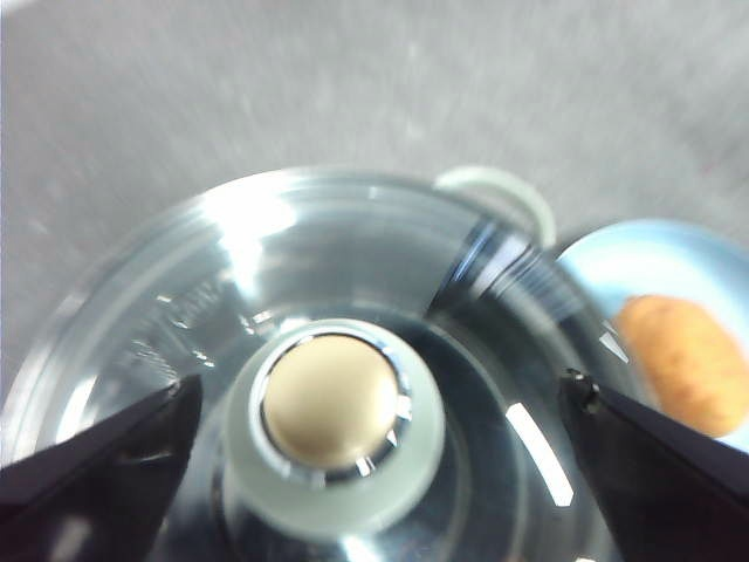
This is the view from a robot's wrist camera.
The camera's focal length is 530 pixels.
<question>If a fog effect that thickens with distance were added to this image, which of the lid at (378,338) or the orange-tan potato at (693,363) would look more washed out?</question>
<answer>the orange-tan potato</answer>
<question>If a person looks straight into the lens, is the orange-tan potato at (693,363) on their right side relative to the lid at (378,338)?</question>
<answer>no</answer>
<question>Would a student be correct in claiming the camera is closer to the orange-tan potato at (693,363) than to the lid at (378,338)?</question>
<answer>no</answer>
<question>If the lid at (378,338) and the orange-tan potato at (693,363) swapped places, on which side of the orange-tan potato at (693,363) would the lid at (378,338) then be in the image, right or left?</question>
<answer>right</answer>
